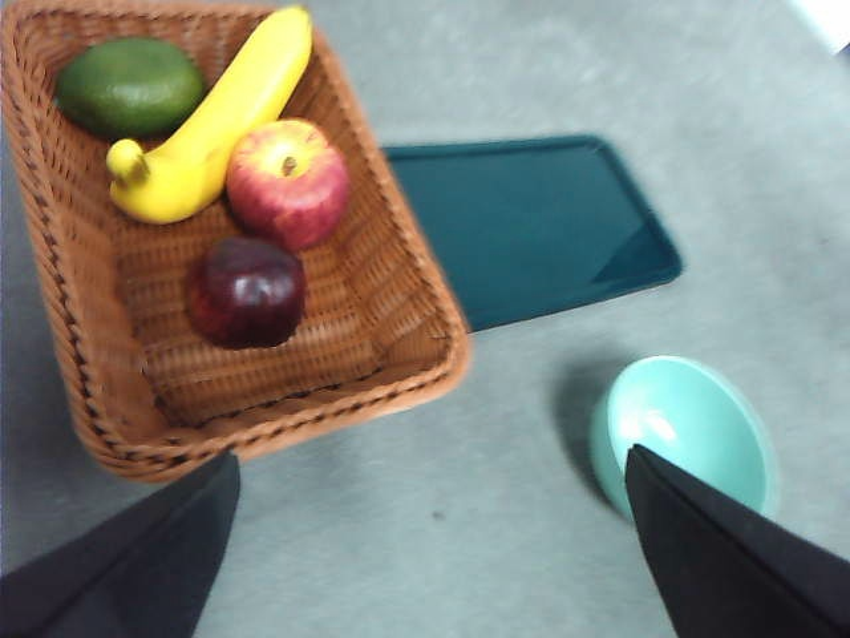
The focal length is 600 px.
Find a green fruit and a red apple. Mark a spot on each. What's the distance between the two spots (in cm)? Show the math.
Green fruit: pixel (130, 87), depth ≈ 34.6 cm
Red apple: pixel (287, 176), depth ≈ 33.7 cm
Offset in the image plane ≈ 10.5 cm
Depth offset = 34.6 − 33.7 = 0.9 cm
Straight-line distance = √(offset in the image plane² + depth offset²) = √(10.5² + 0.9²) = 10.5 cm
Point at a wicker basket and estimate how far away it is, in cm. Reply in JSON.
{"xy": [161, 399], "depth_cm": 31.9}
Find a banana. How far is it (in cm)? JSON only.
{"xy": [164, 185], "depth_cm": 31.3}
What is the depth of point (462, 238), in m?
0.457
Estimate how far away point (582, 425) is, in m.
0.422
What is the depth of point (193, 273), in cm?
31.2
